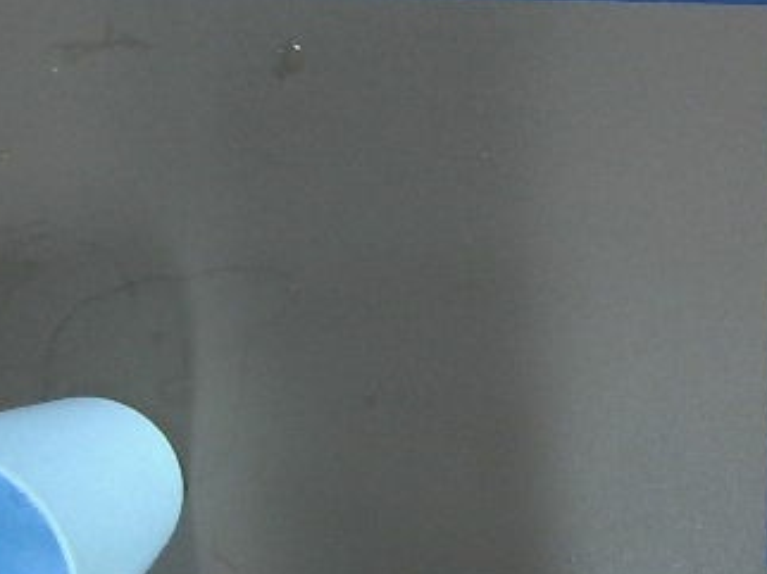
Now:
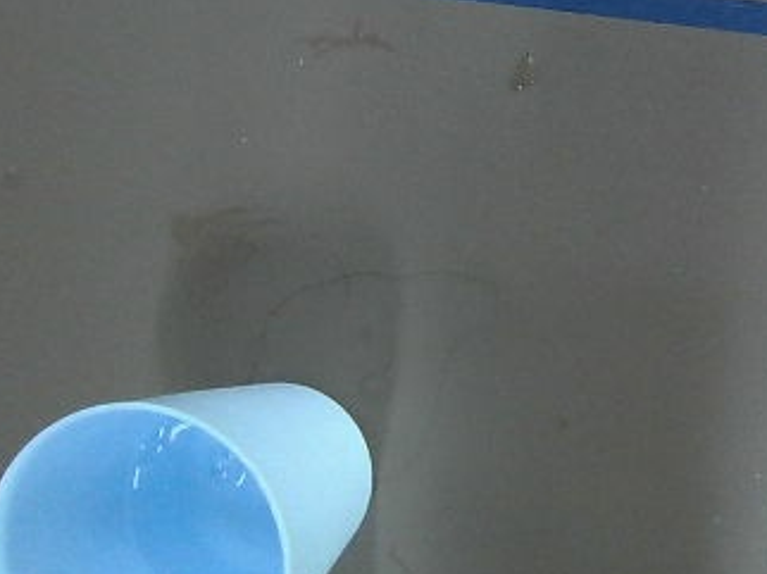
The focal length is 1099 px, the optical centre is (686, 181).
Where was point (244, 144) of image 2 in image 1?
[4, 160]
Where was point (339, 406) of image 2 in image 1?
[138, 413]
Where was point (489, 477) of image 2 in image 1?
[303, 464]
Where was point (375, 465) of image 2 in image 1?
[184, 467]
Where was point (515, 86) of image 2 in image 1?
[281, 74]
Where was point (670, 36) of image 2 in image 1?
[432, 9]
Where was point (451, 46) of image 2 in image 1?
[209, 39]
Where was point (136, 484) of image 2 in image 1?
out of view
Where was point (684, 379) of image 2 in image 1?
[485, 345]
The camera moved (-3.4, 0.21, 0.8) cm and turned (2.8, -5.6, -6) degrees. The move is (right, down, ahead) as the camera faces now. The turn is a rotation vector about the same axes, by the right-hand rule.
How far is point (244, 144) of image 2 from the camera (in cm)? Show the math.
Match in image 1: (4, 160)
Lens distortion: small
Corrected for the turn = (4, 160) rotated by (-2.8, 5.6, 6) degrees = (148, 151)
Parallax in x = 148 − 244 = -96 px
Pixels from centre = 148 − 686 = -538 px
Depth = (focal length × move right − pixels from centre × move ahead) ÷ parallax = (1099 × (-3.4) − (-538) × 0.8) ÷ (-96) = (-3736.6 − (-430.4)) ÷ (-96) = -3306.2 ÷ (-96) = 34.4 cm
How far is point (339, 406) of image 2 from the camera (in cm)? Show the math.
Match in image 1: (138, 413)
Lens distortion: small
Corrected for the turn = (138, 413) rotated by (-2.8, 5.6, 6) degrees = (239, 407)
Parallax in x = 239 − 339 = -100 px
Pixels from centre = 239 − 686 = -447 px
Depth = (focal length × move right − pixels from centre × move ahead) ÷ parallax = (1099 × (-3.4) − (-447) × 0.8) ÷ (-100) = (-3736.6 − (-357.6)) ÷ (-100) = -3379 ÷ (-100) = 33.8 cm
